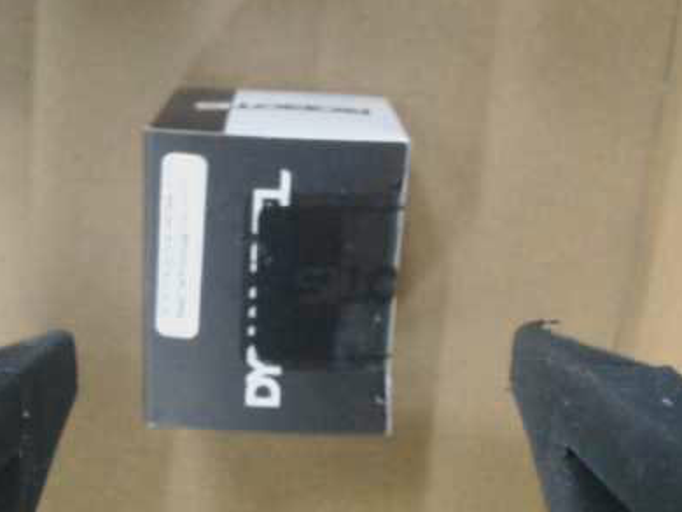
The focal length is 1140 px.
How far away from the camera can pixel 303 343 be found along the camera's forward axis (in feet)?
0.696

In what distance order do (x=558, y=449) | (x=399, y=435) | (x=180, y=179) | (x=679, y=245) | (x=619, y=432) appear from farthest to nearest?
1. (x=399, y=435)
2. (x=679, y=245)
3. (x=180, y=179)
4. (x=558, y=449)
5. (x=619, y=432)

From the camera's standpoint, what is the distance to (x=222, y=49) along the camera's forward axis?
25.3cm

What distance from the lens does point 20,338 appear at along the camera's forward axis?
26.8 cm

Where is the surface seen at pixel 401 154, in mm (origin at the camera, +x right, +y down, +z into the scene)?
(11, -18, 205)

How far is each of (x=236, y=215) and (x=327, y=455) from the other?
9.1 cm

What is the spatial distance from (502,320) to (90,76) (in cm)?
11.0

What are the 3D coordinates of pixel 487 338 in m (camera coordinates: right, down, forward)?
(0.034, 0.019, 0.270)

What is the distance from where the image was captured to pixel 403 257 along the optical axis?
265mm

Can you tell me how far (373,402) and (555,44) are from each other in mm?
92

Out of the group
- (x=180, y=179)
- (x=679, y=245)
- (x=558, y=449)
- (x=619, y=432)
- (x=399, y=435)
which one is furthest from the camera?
(x=399, y=435)

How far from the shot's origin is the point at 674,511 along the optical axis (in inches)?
4.07

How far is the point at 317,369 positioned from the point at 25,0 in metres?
0.107

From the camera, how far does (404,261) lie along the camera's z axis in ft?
0.869

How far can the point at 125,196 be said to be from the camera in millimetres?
260

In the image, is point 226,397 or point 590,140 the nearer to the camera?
point 226,397

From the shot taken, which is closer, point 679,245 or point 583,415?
point 583,415

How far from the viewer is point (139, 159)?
0.846ft

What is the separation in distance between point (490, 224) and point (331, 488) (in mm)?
76

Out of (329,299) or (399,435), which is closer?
(329,299)

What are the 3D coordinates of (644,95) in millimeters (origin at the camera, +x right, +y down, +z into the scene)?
(66, -35, 257)

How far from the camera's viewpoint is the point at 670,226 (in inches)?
9.52

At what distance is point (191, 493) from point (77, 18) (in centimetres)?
11.7
